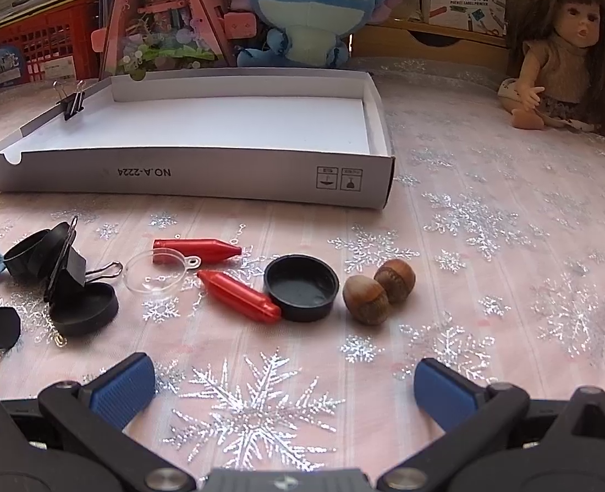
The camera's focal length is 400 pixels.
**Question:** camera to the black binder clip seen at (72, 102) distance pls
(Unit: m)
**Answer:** 0.348

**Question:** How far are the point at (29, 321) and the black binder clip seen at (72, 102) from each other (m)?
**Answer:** 0.278

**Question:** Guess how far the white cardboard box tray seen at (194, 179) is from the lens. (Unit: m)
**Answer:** 0.244

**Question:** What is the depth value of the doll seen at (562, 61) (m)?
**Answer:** 0.408

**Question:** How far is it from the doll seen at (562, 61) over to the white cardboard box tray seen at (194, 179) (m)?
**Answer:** 0.475

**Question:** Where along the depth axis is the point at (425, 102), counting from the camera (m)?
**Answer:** 0.450

